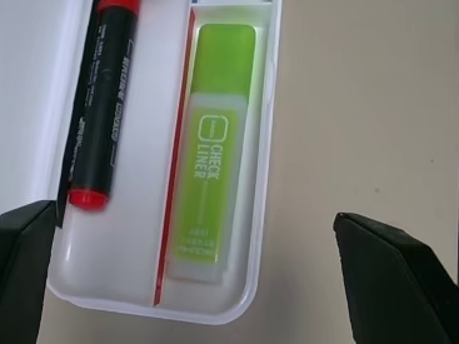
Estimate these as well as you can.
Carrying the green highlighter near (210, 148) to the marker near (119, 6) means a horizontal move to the left in the frame.
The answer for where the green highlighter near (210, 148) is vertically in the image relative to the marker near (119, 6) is down.
